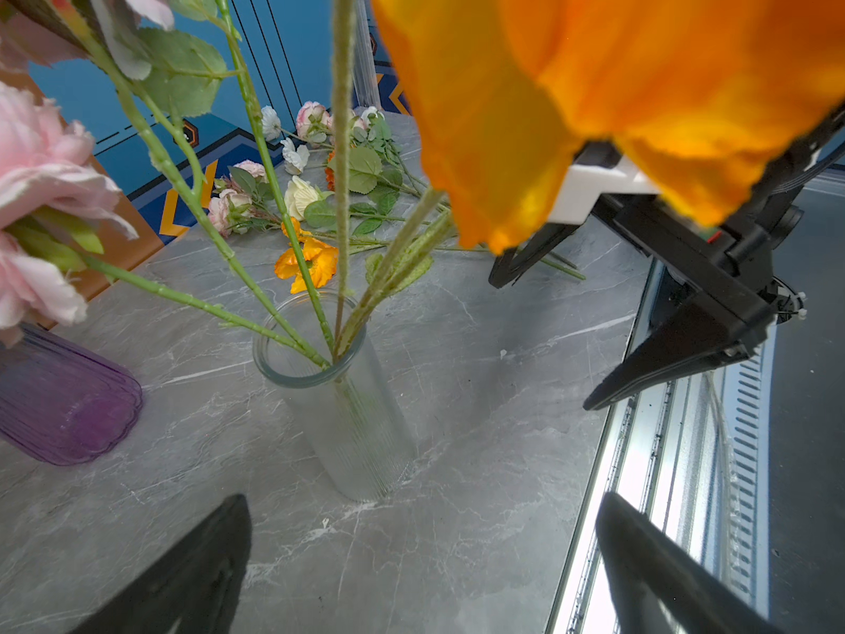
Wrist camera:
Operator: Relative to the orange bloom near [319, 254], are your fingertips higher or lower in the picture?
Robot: Lower
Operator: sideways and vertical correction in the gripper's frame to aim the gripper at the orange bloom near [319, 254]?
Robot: Left by 4.2 inches, down by 1.3 inches
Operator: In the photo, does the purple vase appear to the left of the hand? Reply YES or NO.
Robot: YES
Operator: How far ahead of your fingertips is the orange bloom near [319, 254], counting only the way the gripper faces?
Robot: 12.0 inches
